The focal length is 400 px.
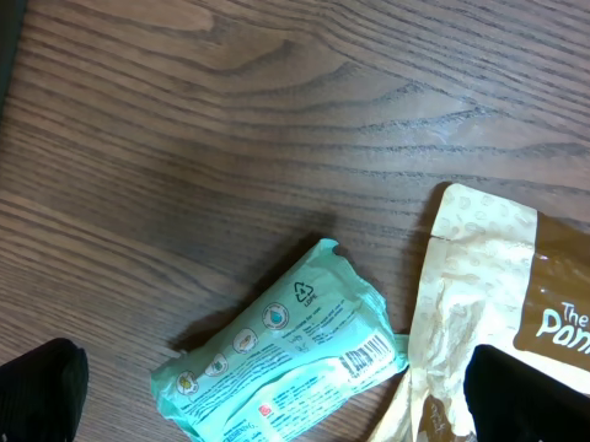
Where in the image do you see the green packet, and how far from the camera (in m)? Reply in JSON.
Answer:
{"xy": [280, 349], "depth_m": 0.194}

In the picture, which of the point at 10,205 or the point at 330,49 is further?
the point at 10,205

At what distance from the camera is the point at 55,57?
198 mm

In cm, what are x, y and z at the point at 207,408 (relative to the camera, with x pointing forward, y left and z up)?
(20.2, 4.5, -9.7)

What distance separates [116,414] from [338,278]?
0.17 m

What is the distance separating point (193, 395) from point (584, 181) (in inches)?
8.61

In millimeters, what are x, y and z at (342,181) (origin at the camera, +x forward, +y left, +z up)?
(204, -24, 20)

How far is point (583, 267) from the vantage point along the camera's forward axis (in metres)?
0.19

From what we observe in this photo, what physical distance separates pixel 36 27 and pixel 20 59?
0.73 inches

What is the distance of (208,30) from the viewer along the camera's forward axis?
19.2 centimetres

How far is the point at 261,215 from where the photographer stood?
209mm

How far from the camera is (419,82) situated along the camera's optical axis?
7.62 inches

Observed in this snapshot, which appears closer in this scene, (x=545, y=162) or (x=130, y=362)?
(x=545, y=162)

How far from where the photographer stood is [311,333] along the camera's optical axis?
193 millimetres

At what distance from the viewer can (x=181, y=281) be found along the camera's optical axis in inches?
8.60

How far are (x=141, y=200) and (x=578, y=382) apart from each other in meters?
0.23

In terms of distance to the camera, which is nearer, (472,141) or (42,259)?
(472,141)

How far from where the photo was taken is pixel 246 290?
0.714 feet
